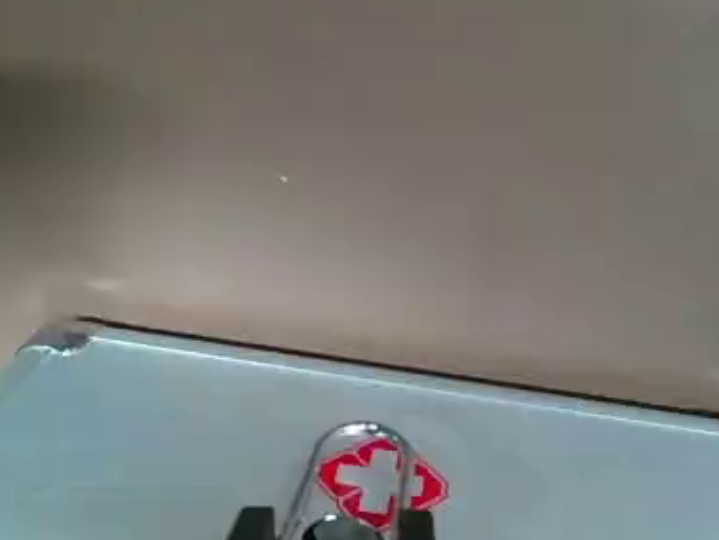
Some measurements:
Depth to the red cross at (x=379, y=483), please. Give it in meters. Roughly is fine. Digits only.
0.19
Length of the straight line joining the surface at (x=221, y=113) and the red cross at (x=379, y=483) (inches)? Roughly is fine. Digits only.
4
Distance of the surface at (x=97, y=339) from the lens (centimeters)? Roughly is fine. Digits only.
24
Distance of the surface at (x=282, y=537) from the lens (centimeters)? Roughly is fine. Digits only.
17
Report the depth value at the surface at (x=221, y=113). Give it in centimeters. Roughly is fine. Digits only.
21
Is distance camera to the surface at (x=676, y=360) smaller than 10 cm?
Nope.
